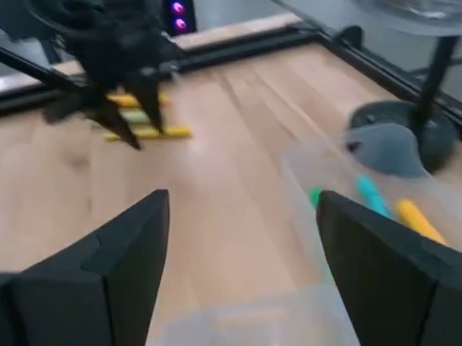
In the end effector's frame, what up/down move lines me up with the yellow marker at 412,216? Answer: It's 12.5 centimetres down in the gripper's frame.
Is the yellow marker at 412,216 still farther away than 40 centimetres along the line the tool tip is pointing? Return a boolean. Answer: False
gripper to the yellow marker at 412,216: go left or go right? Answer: The yellow marker at 412,216? right.
